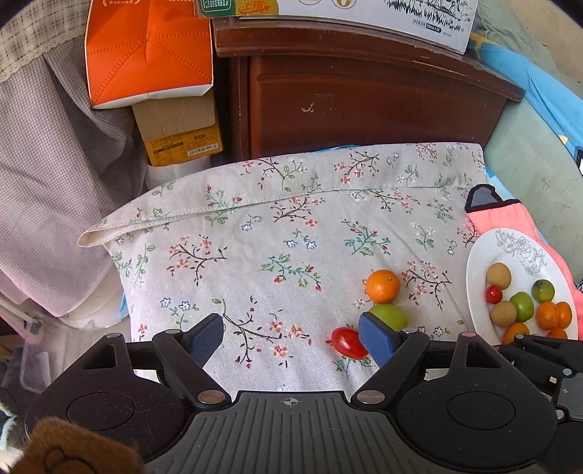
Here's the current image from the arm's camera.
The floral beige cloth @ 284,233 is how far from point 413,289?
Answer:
13.6cm.
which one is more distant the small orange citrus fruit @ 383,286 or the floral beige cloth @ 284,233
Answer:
The floral beige cloth.
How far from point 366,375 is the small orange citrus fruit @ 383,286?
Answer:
7.2cm.
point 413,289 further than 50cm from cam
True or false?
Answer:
False.
